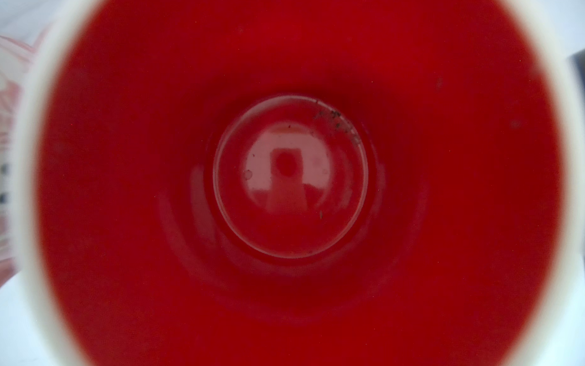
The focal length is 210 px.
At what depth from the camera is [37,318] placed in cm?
4.8

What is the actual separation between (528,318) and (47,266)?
0.12 meters

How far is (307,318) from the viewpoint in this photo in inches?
3.76

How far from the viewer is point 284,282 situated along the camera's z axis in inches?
4.67

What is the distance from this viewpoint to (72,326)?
0.05 m

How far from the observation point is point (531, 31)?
52 mm

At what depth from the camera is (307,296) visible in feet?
0.35

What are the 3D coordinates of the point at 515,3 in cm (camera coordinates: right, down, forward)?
(5.5, -4.1, 5.2)

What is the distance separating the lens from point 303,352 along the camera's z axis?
0.06 m

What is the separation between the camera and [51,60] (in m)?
0.05

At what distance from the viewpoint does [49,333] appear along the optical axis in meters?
0.05

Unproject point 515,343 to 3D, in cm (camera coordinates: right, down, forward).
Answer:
(5.7, 3.9, 5.7)

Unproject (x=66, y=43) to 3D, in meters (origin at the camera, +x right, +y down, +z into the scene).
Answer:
(-0.056, -0.032, 0.051)
